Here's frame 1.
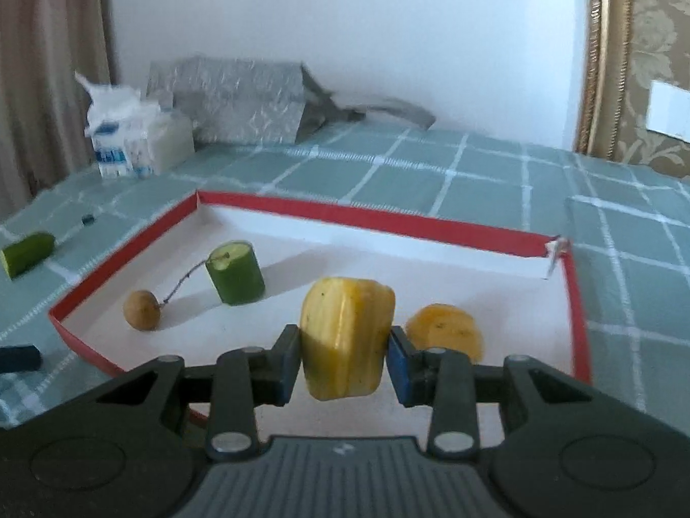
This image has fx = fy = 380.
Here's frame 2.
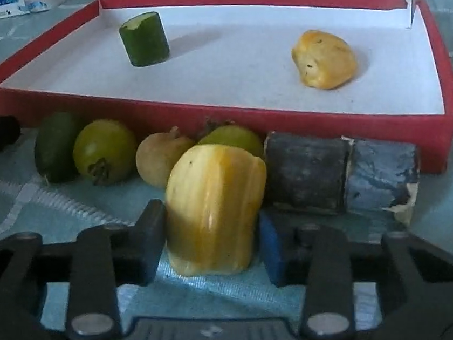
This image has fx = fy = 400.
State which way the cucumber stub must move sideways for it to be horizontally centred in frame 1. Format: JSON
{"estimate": "right"}

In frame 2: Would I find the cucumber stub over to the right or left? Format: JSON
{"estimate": "left"}

